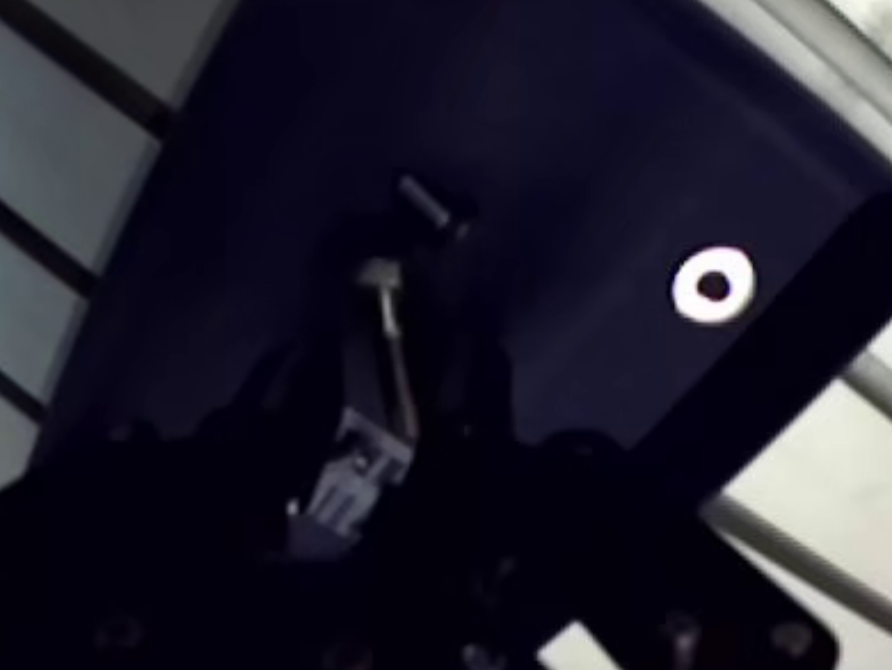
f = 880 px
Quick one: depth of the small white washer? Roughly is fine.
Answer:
18 centimetres.
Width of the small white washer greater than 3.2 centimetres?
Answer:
No.
